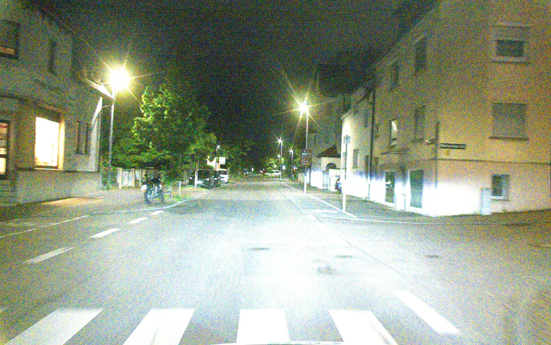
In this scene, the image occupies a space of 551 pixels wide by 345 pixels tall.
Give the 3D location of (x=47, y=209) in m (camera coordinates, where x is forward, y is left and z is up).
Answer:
(16.05, 8.06, -1.31)

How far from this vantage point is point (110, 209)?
17.1 metres

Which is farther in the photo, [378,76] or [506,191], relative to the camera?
[378,76]

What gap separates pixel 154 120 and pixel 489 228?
15.7m

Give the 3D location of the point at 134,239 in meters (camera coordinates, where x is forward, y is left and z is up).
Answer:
(10.26, 3.22, -1.47)

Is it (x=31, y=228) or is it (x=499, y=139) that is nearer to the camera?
(x=31, y=228)

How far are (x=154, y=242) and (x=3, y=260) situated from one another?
2936 millimetres

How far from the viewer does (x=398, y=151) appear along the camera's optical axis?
19.8m

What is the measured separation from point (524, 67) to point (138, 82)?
96.5ft

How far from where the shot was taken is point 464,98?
1672 centimetres

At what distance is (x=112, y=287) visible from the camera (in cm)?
612

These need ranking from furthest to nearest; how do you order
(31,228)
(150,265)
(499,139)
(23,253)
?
(499,139)
(31,228)
(23,253)
(150,265)

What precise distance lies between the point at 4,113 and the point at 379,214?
47.2 feet

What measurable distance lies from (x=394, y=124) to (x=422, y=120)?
372cm

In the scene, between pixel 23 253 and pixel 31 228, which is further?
pixel 31 228

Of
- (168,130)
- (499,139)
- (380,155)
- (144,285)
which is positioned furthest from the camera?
(380,155)

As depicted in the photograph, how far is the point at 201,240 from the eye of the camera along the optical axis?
1033 centimetres

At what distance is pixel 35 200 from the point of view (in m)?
17.8

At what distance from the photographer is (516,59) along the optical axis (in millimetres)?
16881

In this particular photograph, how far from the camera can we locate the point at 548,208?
648 inches

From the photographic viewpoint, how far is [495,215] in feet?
50.6

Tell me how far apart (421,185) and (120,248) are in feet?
41.1

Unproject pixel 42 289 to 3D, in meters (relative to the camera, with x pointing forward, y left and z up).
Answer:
(5.99, 3.07, -1.47)
